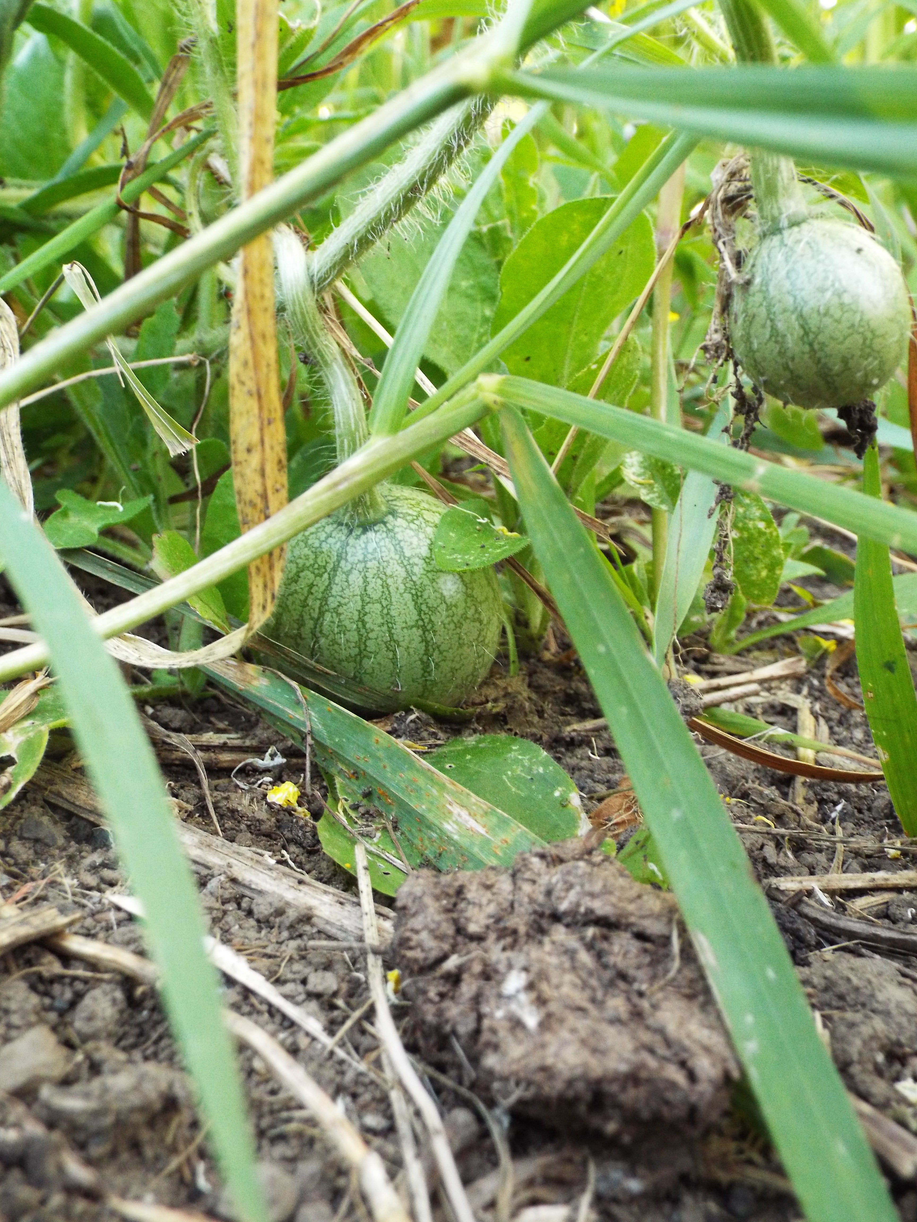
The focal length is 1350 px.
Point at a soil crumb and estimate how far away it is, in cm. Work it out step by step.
Position in the image: (565, 995)
Edge pixels: (399, 892), (726, 1098)
Size in the image = √((726 - 399)² + (1098 - 892)²) = 386 px
Actual size ≈ 7.1 cm
Distance = focal length × actual size / size in the image = 1350 × 7.1 / 386 = 24.8 cm
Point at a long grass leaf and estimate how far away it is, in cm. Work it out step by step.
Position in the image: (435, 291)
Edge pixels: (372, 430), (538, 103)
Size in the image = √((538 - 372)² + (430 - 103)²) = 367 px
Actual size ≈ 8.2 cm
Distance = focal length × actual size / size in the image = 1350 × 8.2 / 367 = 30.2 cm
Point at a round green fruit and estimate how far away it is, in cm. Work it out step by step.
Position in the image: (388, 605)
Edge pixels: (288, 549), (491, 661)
Size in the image = √((491 - 288)² + (661 - 549)²) = 232 px
Actual size ≈ 6.1 cm
Distance = focal length × actual size / size in the image = 1350 × 6.1 / 232 = 35.5 cm
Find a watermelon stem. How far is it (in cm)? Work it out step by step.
Position in the image: (325, 362)
Edge pixels: (279, 225), (377, 518)
Size in the image = √((377 - 279)² + (518 - 225)²) = 309 px
Actual size ≈ 7.8 cm
Distance = focal length × actual size / size in the image = 1350 × 7.8 / 309 = 34.1 cm
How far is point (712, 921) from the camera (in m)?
0.238
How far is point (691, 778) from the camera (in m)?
0.251
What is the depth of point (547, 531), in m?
0.273
